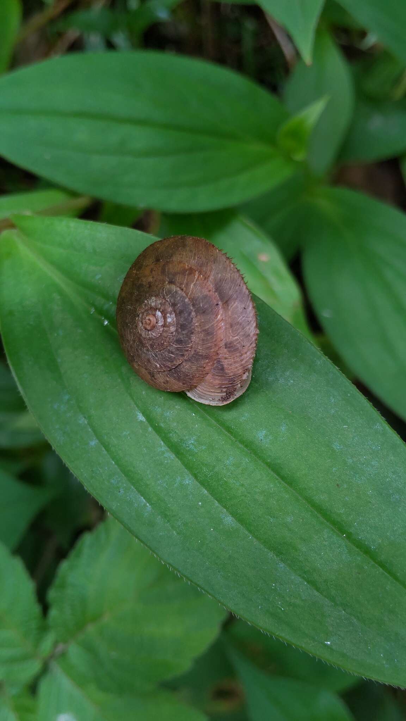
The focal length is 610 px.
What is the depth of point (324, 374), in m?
0.09
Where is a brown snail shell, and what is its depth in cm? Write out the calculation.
Position in the image: (188, 320)
Edges: (157, 241), (221, 403)
Span in the image = √((221 - 157)² + (403 - 241)²) = 174 px
Actual span ≈ 2.4 cm
Distance = focal length × actual span / span in the image = 610 × 2.4 / 174 = 8.4 cm
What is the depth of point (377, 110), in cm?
14.0
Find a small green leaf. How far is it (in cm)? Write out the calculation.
Position in the image: (127, 613)
Edges: (63, 563), (189, 664)
Span in the image = √((189 - 63)² + (664 - 563)²) = 161 px
Actual span ≈ 2.9 cm
Distance = focal length × actual span / span in the image = 610 × 2.9 / 161 = 11.0 cm
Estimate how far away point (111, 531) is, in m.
0.11
